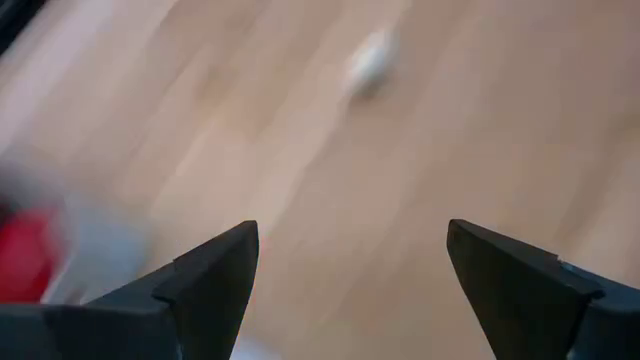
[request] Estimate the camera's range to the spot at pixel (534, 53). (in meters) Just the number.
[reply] 0.257
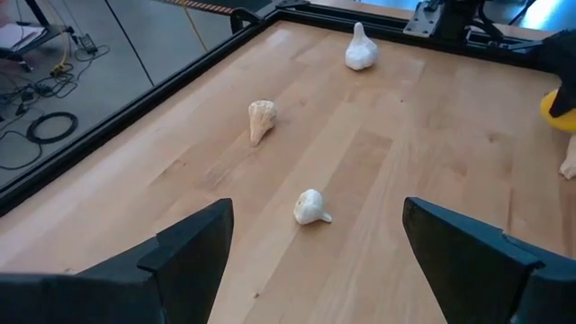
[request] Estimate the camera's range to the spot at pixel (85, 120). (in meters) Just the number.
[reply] 1.805
